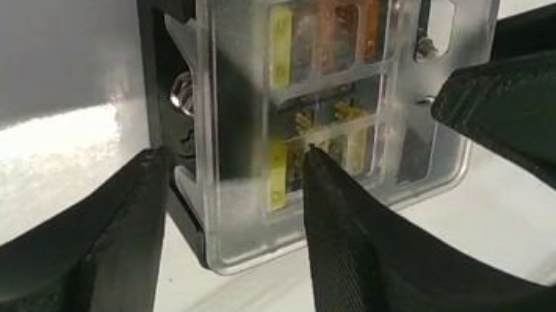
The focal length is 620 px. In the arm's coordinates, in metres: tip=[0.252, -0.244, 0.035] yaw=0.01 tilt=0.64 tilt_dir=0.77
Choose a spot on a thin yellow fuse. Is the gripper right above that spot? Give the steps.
Thin yellow fuse: pixel (282, 14)
Going straight down, the gripper lands at: (210, 154)
Offset right in the picture ≈ 0.013 m
Offset up in the picture ≈ 0.037 m
Picture right, in the arm's axes = (cos(yaw), sin(yaw)) = (cos(0.01), sin(0.01)) = (1.000, 0.010)
Picture up, in the arm's axes = (-sin(yaw), cos(yaw)) = (-0.010, 1.000)
Move = offset right × picture right + offset up × picture up = 0.013 × (1.000, 0.010) + 0.037 × (-0.010, 1.000) = (0.013, 0.037) m
Goal = tip + move = (0.252, -0.244) + (0.013, 0.037) = (0.265, -0.207) m
Distance to move = √(0.013² + 0.037²) = 0.039 m
Lined up (within 0.02 m)? 0.039 ≥ 0.02, so no
